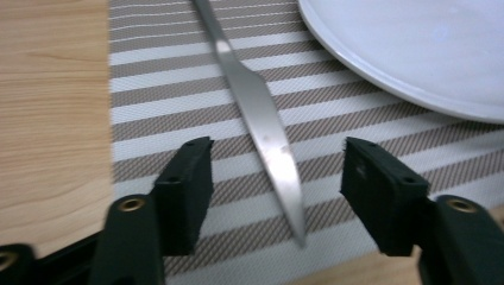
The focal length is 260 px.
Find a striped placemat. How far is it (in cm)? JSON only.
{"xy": [174, 107], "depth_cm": 14.3}
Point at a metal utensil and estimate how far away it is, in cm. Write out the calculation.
Position in the image: (247, 84)
Edge pixels: (246, 123), (277, 110)
Span in the image = √((277 - 246)² + (123 - 110)²) = 34 px
Real span ≈ 1.9 cm
Depth = focal length × real span / span in the image = 260 × 1.9 / 34 = 14.5 cm
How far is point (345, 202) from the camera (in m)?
0.122
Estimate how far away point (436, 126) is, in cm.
15.2
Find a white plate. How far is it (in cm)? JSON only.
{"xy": [422, 45], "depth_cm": 18.6}
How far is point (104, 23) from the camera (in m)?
0.176
